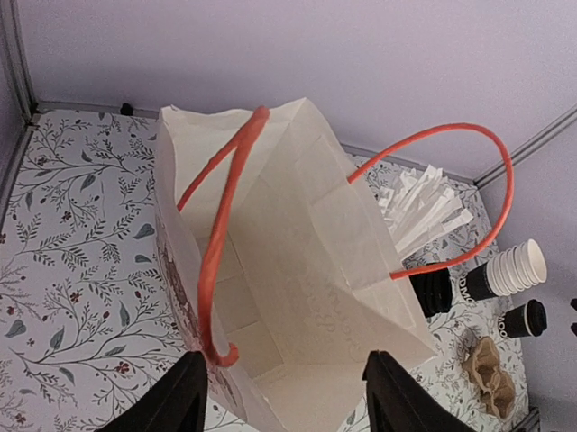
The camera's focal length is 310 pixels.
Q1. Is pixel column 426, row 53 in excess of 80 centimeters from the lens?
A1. No

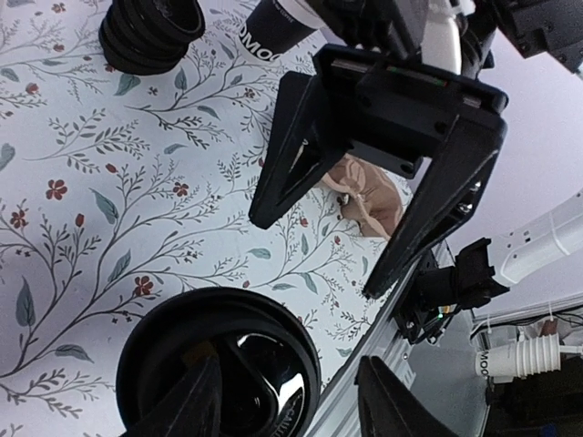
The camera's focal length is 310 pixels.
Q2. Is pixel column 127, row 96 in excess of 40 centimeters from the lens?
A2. No

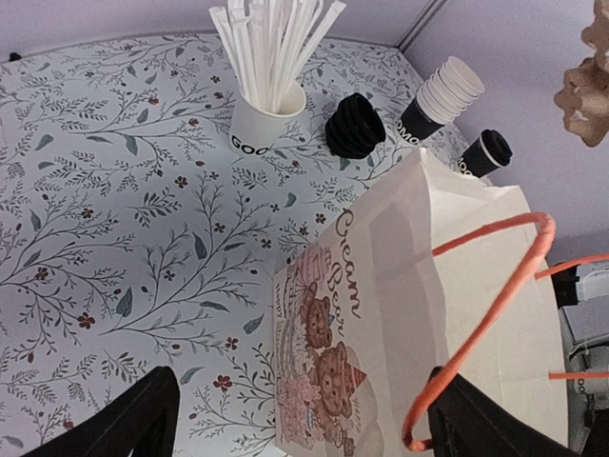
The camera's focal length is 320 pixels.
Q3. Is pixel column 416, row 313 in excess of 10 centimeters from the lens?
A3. Yes

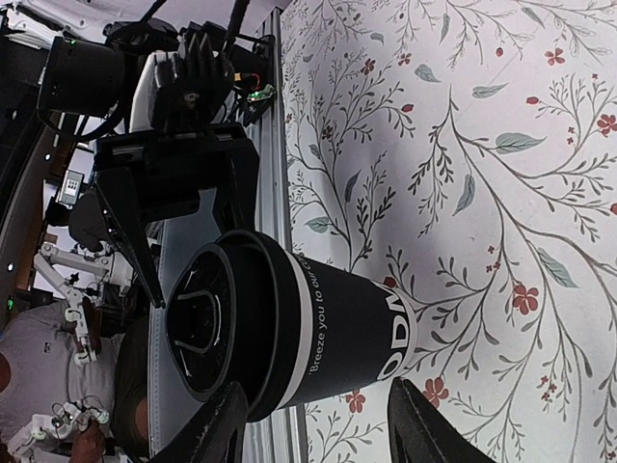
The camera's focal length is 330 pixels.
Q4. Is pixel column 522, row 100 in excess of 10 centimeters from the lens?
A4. Yes

